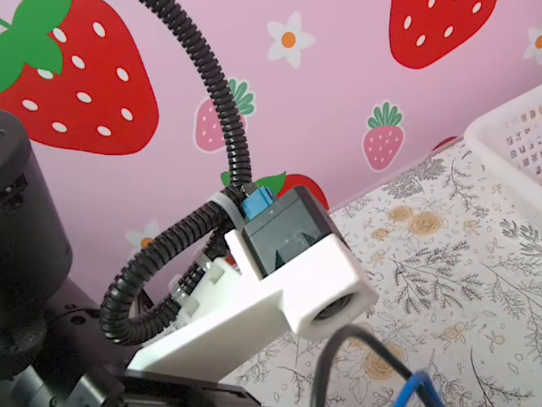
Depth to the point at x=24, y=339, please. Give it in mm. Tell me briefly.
The point at x=24, y=339 is at a depth of 198 millimetres.
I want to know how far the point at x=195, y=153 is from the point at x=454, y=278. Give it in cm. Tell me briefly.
The point at x=195, y=153 and the point at x=454, y=278 sit about 35.2 centimetres from each other.
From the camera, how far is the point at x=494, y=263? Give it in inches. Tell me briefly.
From where the picture was taken, the point at x=494, y=263 is about 19.0 inches away.
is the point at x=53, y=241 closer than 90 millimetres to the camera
no
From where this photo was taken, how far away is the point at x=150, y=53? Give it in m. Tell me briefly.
The camera sees the point at x=150, y=53 at a depth of 0.592 metres.
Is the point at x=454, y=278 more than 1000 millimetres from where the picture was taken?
no
